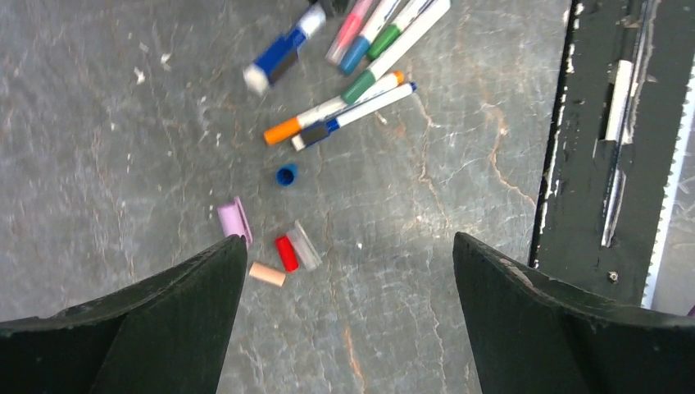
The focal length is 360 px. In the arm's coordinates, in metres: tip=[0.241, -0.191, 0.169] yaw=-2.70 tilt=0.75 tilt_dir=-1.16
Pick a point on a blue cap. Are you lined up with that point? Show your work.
Blue cap: pixel (358, 49)
Spot straight below the gripper: (343, 195)
Offset right in the image ~ 0.013 m
Offset up in the image ~ 0.118 m
Image right, in the arm's axes = (cos(yaw), sin(yaw)) = (cos(-2.70), sin(-2.70)) = (-0.904, -0.427)
Image up, in the arm's axes = (-sin(yaw), cos(yaw)) = (0.427, -0.904)
Move = offset right * image right + offset up * image up = 0.013 * (-0.904, -0.427) + 0.118 * (0.427, -0.904) = (0.039, -0.112) m
Target = tip + move = (0.241, -0.191) + (0.039, -0.112) = (0.280, -0.303) m
Distance to move = sqrt(0.039**2 + (-0.112)**2) = 0.119 m
Lined up (within 0.02 m)? 0.119 >= 0.02, so no
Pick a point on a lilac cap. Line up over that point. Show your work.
Lilac cap: pixel (230, 213)
Spot straight below the gripper: (343, 195)
Offset right in the image ~ -0.091 m
Offset up in the image ~ -0.010 m
Image right, in the arm's axes = (cos(yaw), sin(yaw)) = (cos(-2.70), sin(-2.70)) = (-0.904, -0.427)
Image up, in the arm's axes = (-sin(yaw), cos(yaw)) = (0.427, -0.904)
Move = offset right * image right + offset up * image up = -0.091 * (-0.904, -0.427) + (-0.010) * (0.427, -0.904) = (0.078, 0.048) m
Target = tip + move = (0.241, -0.191) + (0.078, 0.048) = (0.319, -0.143) m
Distance to move = sqrt(0.078**2 + 0.048**2) = 0.092 m
Already lined up (within 0.02 m)? 0.092 >= 0.02, so no
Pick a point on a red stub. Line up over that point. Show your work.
Red stub: pixel (285, 252)
Spot straight below the gripper: (343, 195)
Offset right in the image ~ -0.051 m
Offset up in the image ~ -0.048 m
Image right, in the arm's axes = (cos(yaw), sin(yaw)) = (cos(-2.70), sin(-2.70)) = (-0.904, -0.427)
Image up, in the arm's axes = (-sin(yaw), cos(yaw)) = (0.427, -0.904)
Move = offset right * image right + offset up * image up = -0.051 * (-0.904, -0.427) + (-0.048) * (0.427, -0.904) = (0.026, 0.065) m
Target = tip + move = (0.241, -0.191) + (0.026, 0.065) = (0.267, -0.126) m
Distance to move = sqrt(0.026**2 + 0.065**2) = 0.070 m
Already lined up (within 0.02 m)? 0.070 >= 0.02, so no
